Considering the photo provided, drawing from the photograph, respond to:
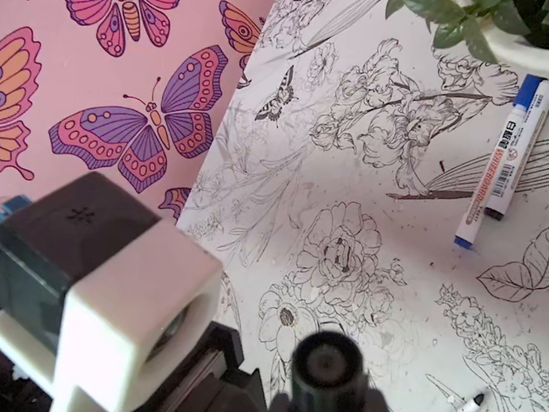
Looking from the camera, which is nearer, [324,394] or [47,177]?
[324,394]

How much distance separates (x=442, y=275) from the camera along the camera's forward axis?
1.149 ft

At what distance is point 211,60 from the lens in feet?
2.563

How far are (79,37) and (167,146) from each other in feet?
0.655

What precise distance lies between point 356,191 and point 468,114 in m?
0.129

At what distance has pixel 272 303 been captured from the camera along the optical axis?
50.3 centimetres

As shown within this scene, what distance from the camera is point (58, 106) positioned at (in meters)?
0.693

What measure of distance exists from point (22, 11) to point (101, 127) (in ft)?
0.583

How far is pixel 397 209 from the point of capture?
40.4cm

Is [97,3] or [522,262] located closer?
[522,262]

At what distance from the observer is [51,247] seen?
0.110 meters

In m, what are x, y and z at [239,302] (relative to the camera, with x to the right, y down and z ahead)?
(-0.037, 0.100, 0.549)

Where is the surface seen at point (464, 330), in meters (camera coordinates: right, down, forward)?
(0.136, 0.082, 0.325)

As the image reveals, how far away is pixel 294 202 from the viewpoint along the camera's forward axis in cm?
52.7

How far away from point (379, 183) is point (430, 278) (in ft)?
0.353

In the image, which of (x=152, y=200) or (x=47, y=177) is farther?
(x=152, y=200)

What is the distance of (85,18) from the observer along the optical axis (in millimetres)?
679
